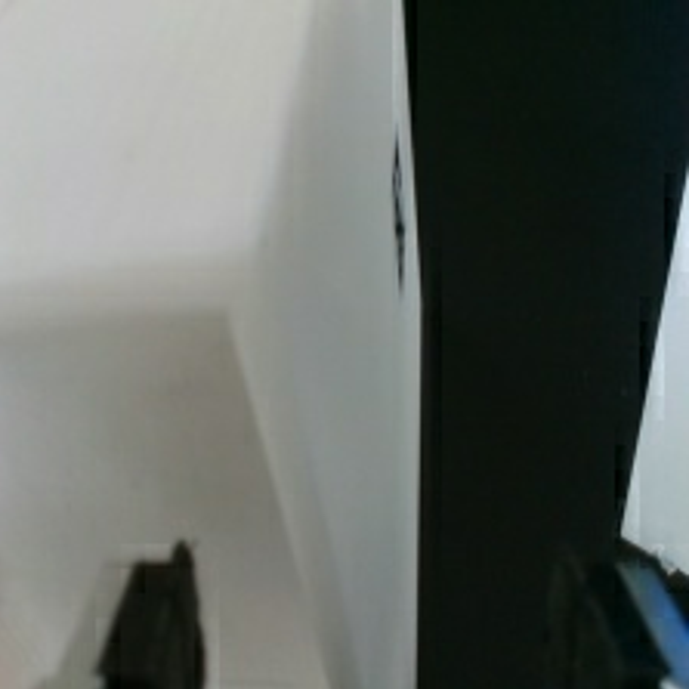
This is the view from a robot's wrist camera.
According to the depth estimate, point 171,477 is 4 inches from the camera.
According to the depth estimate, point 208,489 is 4 inches from the camera.
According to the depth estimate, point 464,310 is 8 inches from the camera.
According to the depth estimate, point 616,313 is 7 inches from the camera.
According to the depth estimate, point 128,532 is 4 inches from the camera.
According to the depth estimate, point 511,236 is 8 inches from the camera.
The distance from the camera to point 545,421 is 6 inches.
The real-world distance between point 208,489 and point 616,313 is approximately 6 inches.
